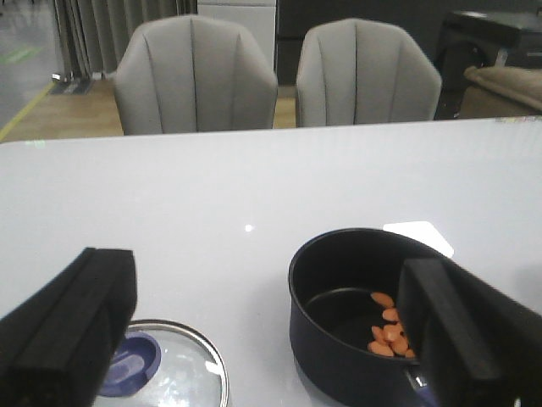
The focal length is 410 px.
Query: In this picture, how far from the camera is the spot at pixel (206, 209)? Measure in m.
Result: Approximately 0.623 m
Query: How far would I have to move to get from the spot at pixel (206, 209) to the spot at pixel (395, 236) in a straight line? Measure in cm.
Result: Approximately 29.9 cm
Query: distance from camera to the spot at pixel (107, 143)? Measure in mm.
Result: Approximately 806 mm
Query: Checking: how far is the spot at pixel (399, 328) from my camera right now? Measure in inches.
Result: Approximately 16.6 in
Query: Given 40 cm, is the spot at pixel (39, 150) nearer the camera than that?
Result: No
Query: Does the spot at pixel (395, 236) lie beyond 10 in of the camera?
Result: Yes
